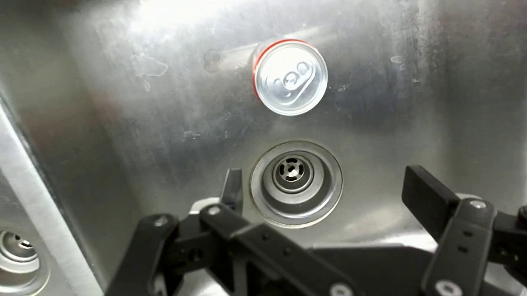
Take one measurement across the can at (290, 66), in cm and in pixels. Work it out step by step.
Actual size ≈ 5.6 cm
Edge pixels: (290, 39), (290, 115)
Size in pixels = 115 - 39 = 76 px
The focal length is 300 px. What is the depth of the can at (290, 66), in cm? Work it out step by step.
Distance = focal length × actual size / size in pixels = 300 × 5.6 / 76 = 22.1 cm
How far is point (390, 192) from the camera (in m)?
0.378
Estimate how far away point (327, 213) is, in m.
0.391
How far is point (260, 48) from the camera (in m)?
0.314
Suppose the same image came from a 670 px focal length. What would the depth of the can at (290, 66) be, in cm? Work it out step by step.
Distance = focal length × actual size / size in pixels = 670 × 5.6 / 76 = 49.4 cm
